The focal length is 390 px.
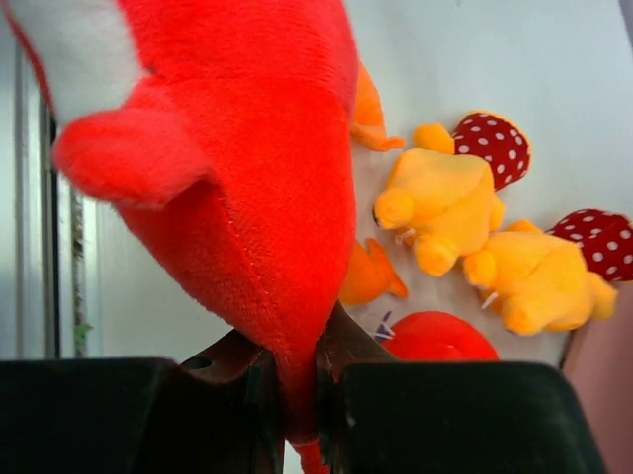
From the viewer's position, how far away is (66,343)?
0.32m

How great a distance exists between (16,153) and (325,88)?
349mm

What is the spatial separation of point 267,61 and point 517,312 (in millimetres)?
315

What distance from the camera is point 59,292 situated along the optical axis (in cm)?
32.2

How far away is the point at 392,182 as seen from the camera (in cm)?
35.1

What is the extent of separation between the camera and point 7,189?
324 millimetres

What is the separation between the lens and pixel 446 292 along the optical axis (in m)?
0.41

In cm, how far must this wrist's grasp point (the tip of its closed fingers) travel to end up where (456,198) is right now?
22.1

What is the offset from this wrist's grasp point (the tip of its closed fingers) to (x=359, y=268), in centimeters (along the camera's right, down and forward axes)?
(4.0, 0.5, 18.0)

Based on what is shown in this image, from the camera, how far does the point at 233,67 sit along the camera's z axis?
0.300ft

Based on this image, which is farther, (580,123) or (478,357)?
(580,123)

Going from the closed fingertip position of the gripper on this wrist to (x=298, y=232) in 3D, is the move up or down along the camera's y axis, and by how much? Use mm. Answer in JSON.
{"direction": "up", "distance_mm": 21}

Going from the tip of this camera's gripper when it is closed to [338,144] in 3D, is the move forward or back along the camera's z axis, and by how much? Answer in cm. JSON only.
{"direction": "back", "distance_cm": 4.6}

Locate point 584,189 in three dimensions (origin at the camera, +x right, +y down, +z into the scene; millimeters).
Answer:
(327, -63, 476)

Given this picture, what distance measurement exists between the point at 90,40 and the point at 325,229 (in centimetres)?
7.0

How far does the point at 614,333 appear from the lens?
41.3 centimetres

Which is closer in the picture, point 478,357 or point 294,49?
point 294,49

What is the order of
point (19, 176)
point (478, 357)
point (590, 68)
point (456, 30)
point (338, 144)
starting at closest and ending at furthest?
point (338, 144), point (478, 357), point (19, 176), point (456, 30), point (590, 68)

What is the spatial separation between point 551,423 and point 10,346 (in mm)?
385

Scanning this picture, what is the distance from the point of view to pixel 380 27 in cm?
44.7

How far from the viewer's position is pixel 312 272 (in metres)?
0.09

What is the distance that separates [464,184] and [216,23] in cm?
28.2

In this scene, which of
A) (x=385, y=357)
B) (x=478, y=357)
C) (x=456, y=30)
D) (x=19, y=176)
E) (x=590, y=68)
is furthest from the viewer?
(x=590, y=68)

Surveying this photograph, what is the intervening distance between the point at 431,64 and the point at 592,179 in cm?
24.9

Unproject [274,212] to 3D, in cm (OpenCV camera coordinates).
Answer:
(-1.0, -0.6, 8.8)

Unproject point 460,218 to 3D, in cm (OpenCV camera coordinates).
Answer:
(12.0, -1.8, 32.9)
